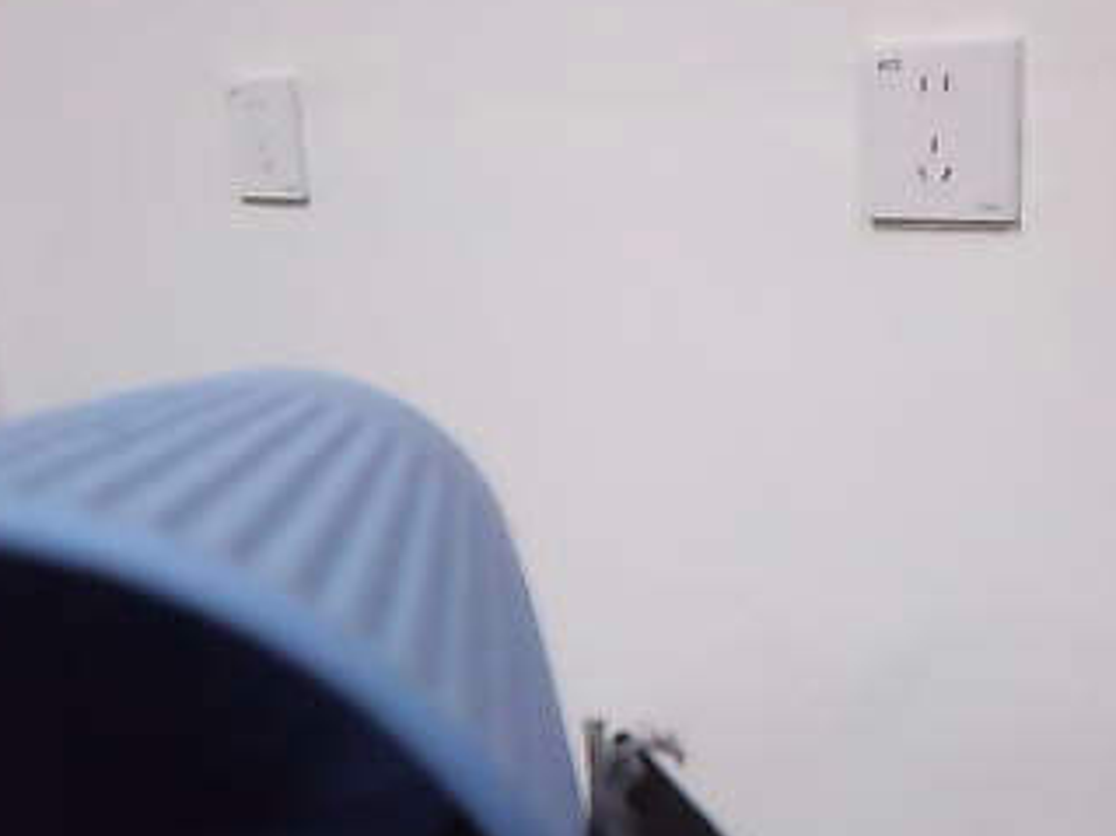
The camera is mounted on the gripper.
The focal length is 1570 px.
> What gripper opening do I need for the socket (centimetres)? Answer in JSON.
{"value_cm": 7.9}
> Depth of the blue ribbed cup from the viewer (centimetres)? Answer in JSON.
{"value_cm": 9.5}
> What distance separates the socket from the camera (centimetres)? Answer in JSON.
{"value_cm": 74.6}
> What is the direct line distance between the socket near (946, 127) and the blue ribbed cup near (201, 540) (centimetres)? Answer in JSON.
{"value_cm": 69.9}
